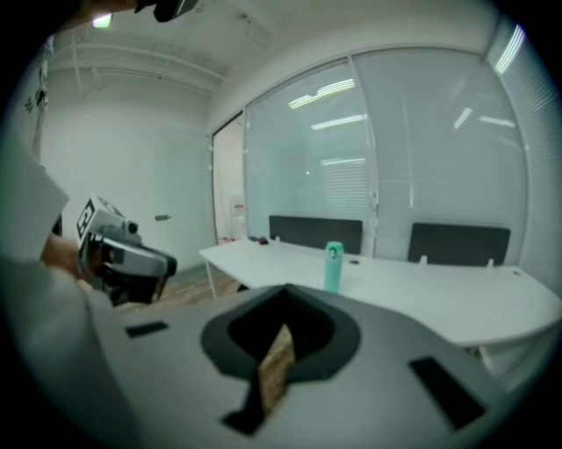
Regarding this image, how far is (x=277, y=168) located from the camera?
3.815 ft

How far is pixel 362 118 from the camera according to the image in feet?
2.250

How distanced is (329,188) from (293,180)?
1.048ft

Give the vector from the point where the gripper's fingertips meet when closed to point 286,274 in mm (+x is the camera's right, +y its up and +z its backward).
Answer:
(22, -230, -558)

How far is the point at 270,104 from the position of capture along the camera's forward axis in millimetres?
1125

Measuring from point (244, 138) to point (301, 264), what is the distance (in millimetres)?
1501

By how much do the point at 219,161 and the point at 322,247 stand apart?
7.181ft

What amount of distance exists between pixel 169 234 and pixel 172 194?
0.587 meters

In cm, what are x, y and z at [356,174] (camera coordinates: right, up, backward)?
(48.2, 30.7, -78.2)

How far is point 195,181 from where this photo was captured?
1817 mm

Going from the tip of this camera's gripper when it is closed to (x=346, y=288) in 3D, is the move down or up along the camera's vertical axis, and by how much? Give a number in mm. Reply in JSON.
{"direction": "down", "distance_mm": 244}

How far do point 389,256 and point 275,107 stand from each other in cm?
162.9

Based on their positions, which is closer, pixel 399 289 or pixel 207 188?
pixel 399 289

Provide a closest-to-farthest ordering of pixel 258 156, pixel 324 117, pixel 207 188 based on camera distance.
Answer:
pixel 324 117 < pixel 258 156 < pixel 207 188

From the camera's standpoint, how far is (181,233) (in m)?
1.685

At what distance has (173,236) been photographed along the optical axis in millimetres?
1596

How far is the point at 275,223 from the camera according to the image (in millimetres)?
1204

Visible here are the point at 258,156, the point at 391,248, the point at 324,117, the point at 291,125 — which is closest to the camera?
the point at 391,248

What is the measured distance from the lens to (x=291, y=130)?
1027 millimetres

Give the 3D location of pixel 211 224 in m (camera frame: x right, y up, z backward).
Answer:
(-1.226, -0.062, -2.064)

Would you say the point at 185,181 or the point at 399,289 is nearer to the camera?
the point at 399,289

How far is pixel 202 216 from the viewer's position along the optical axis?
1940 millimetres

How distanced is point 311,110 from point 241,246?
1.308 m

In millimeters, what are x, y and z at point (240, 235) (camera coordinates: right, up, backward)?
(-840, -273, -2457)

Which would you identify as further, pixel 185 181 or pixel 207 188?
pixel 207 188

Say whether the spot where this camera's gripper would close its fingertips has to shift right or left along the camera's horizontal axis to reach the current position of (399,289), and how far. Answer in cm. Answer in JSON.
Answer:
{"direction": "right", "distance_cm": 51.2}

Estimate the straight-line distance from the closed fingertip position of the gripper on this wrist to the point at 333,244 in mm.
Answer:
372
